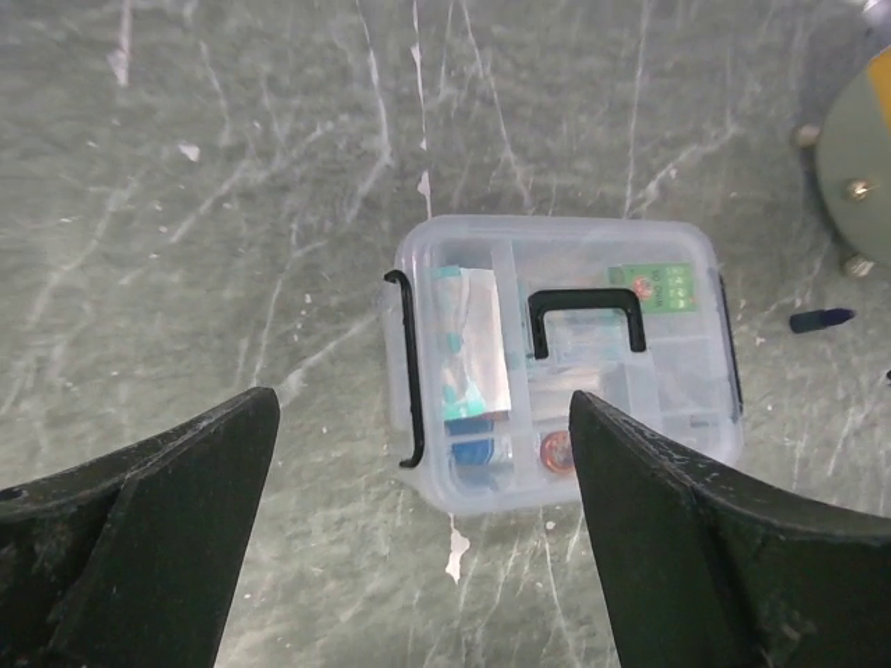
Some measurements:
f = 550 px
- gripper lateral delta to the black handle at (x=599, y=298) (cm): 9.1 to the right
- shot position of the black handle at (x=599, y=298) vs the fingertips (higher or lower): higher
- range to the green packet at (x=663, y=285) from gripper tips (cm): 25.3
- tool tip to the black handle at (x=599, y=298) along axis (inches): 6.0
